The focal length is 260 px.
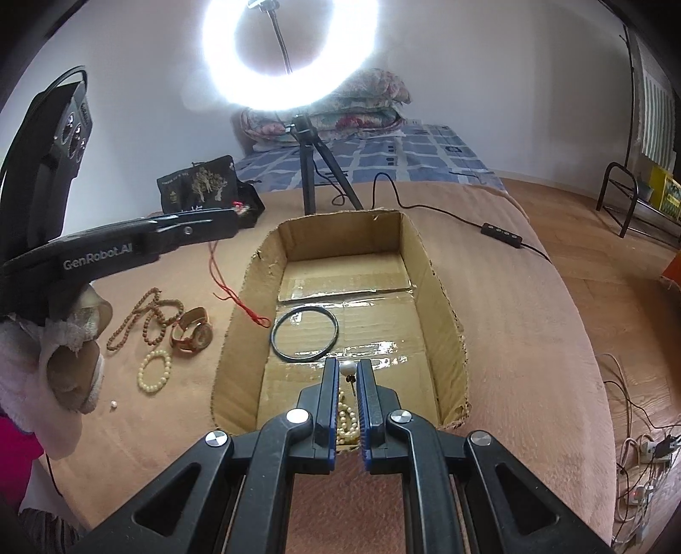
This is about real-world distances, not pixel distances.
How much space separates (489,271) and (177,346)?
404 millimetres

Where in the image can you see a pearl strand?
(346,419)

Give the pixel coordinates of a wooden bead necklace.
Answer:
[143,308]

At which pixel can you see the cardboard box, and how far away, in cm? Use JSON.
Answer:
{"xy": [442, 307], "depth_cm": 20.3}

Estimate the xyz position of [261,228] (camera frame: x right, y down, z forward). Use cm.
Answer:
(-15.0, -12.5, 45.8)

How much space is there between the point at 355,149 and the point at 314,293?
76.5cm

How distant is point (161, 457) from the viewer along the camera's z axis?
0.177 m

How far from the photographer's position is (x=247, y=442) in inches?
2.57

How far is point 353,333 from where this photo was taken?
0.258m

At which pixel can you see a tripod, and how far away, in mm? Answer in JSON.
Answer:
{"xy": [309, 170], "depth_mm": 353}

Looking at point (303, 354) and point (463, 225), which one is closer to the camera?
point (303, 354)

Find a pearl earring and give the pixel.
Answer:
[347, 367]

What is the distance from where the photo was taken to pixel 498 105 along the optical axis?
102.4 cm

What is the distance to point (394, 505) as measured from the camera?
14.4 cm

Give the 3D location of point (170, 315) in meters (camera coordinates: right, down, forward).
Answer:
(-0.251, 0.028, 0.323)

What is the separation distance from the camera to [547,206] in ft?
3.521

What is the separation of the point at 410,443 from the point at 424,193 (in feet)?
1.639

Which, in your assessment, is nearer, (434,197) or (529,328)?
(529,328)

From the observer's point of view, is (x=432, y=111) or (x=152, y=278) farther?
(x=432, y=111)

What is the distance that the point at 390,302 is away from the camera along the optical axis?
0.921ft

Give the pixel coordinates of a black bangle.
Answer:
(304,335)

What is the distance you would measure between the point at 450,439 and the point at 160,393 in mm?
301

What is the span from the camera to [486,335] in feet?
0.787
